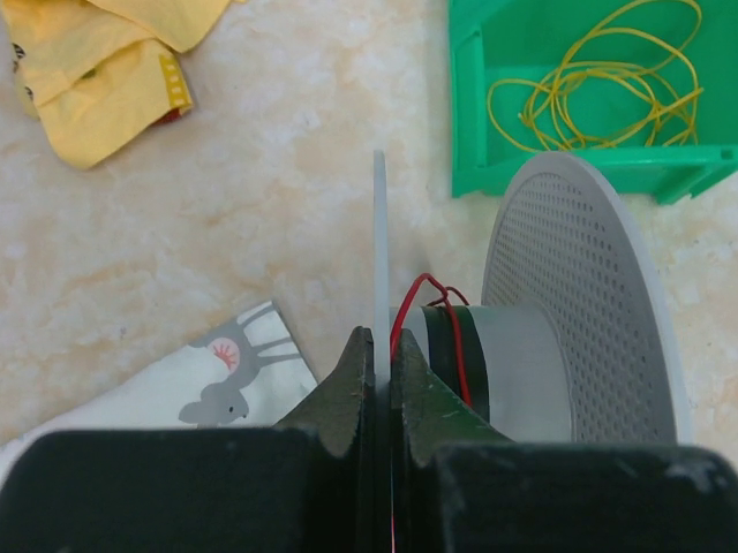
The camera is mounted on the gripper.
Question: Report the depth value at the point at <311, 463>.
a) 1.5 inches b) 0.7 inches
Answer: a) 1.5 inches

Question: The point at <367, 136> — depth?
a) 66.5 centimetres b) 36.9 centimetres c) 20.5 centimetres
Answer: b) 36.9 centimetres

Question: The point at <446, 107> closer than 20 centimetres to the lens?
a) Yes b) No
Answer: b) No

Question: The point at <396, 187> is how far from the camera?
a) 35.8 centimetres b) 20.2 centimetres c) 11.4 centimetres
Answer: a) 35.8 centimetres

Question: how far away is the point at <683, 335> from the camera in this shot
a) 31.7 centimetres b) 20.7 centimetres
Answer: a) 31.7 centimetres

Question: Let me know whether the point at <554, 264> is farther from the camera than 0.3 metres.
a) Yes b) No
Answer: b) No

